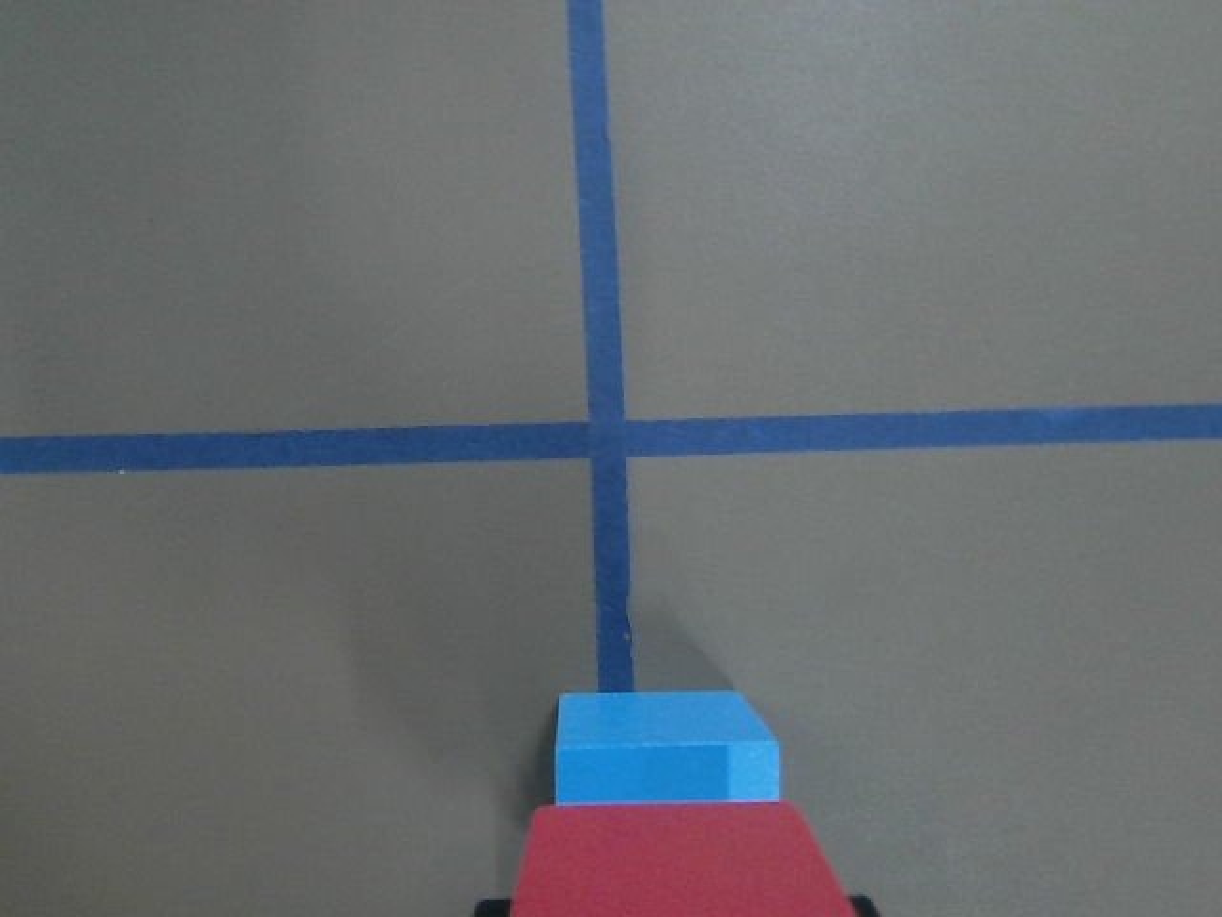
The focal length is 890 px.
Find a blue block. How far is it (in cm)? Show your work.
Pixel: (667, 744)
Opposite edges: (555, 749), (778, 745)
Apparent size = sqrt((778 - 555)^2 + (749 - 745)^2) = 223 px
True size ≈ 4.9 cm
Distance from the camera = focal length * true size / apparent size = 890 * 4.9 / 223 = 19.6 cm
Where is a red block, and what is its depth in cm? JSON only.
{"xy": [663, 860], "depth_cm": 14.9}
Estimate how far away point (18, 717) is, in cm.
23.9
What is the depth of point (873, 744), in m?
0.246
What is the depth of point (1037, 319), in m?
0.249
